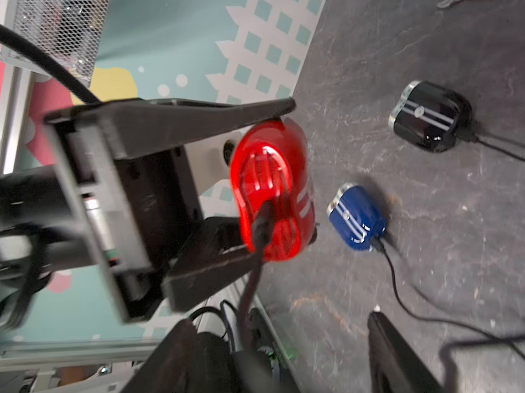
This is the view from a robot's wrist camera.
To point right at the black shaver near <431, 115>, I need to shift 139 millimetres to the right and 21 millimetres up.
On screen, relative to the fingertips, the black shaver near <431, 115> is higher.
